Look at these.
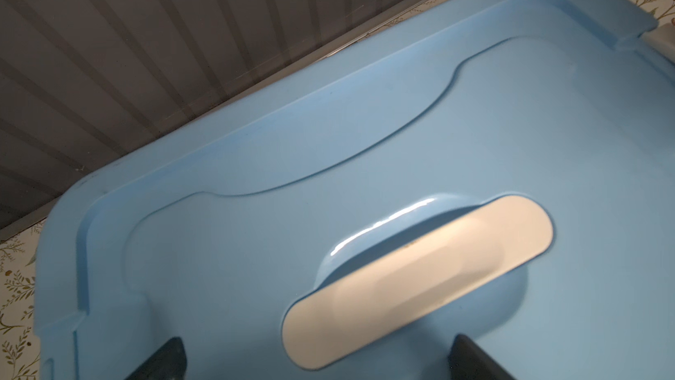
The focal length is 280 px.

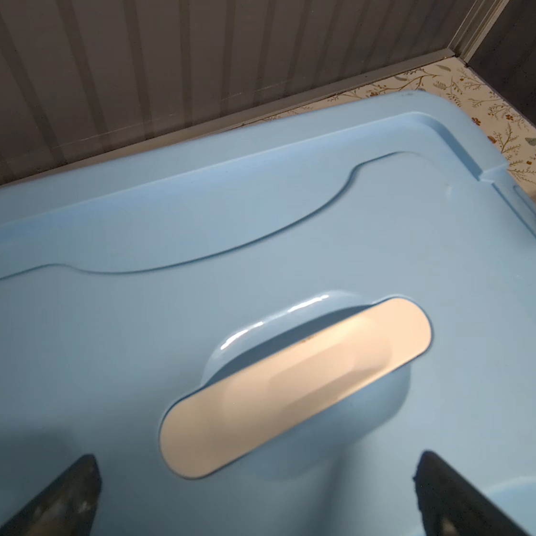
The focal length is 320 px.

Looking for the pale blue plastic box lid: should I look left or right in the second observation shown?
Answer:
left
